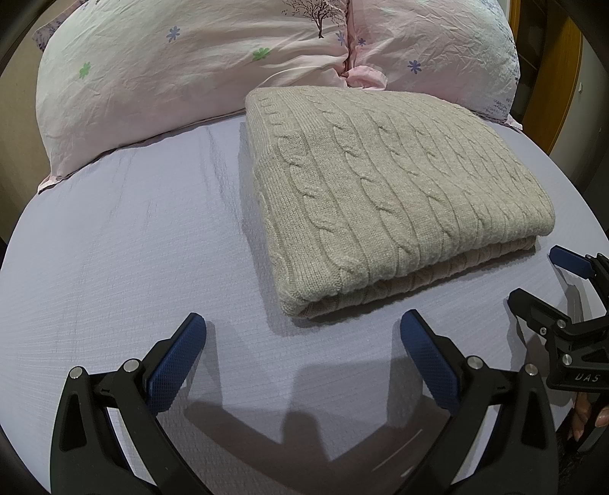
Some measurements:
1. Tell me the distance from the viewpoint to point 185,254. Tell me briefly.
About 128 millimetres from the camera.
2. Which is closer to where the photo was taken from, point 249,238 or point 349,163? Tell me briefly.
Going with point 349,163.
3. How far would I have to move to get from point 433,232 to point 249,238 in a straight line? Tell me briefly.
Looks like 98 millimetres.
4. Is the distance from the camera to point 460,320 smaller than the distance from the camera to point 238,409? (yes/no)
No
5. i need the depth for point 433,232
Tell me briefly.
Depth: 92 millimetres.
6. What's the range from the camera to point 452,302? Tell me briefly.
Looks like 111 millimetres.
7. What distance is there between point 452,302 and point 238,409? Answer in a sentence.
They're about 121 millimetres apart.
